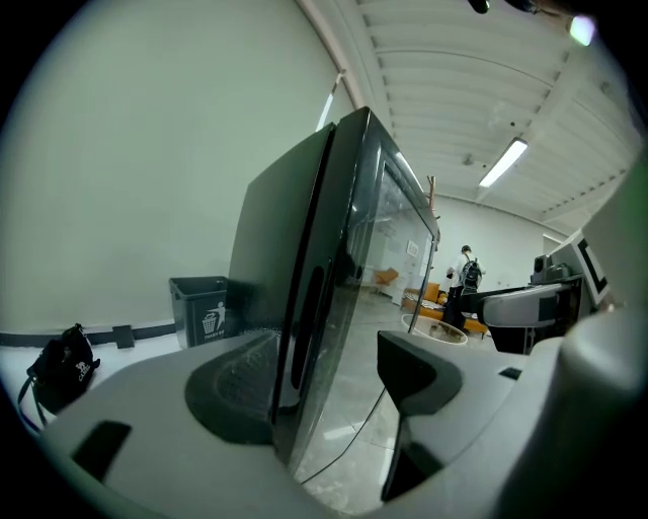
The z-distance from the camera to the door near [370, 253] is 5.7 inches.
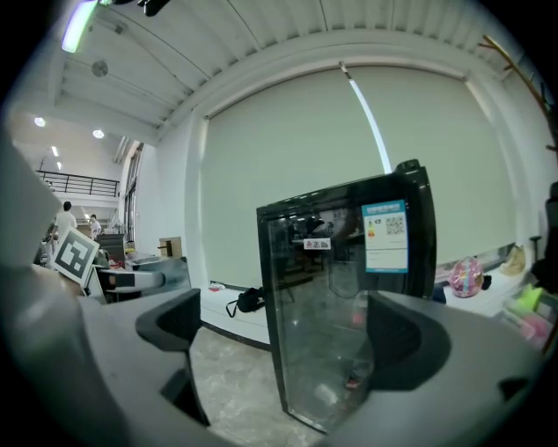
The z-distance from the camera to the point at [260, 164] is 42.8 inches.
